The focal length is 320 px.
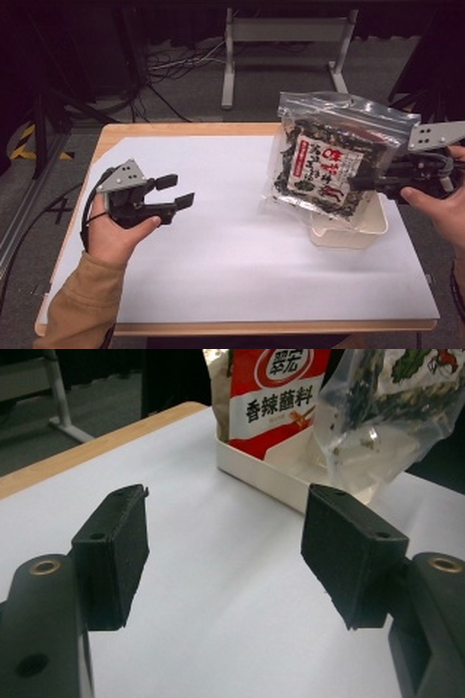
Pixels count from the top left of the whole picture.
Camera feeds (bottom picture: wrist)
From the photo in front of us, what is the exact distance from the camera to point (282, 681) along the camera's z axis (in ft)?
0.84

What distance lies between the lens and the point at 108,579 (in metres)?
0.08

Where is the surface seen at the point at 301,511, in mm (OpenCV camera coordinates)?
(87, -16, 413)

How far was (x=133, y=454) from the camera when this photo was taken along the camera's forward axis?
1.561 feet

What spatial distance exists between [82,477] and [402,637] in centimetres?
42.7

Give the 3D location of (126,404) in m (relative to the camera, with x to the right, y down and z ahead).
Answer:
(-0.744, -0.824, 2.133)

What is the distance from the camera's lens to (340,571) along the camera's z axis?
0.10 metres

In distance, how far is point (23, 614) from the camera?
2.26 inches

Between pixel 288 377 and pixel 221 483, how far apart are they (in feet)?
0.53

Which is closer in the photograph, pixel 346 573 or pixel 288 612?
pixel 346 573

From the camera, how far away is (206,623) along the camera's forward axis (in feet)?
0.93

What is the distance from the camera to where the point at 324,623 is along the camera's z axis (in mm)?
305

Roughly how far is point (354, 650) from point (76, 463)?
0.43 meters

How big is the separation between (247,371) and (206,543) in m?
0.20

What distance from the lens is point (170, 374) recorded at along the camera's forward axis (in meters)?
1.39

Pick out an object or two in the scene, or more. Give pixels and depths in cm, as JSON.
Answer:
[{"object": "red packet", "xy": [272, 396], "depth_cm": 41.2}]

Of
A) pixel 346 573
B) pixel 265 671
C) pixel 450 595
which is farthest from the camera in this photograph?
pixel 265 671

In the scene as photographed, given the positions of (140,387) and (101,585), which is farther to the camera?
(140,387)
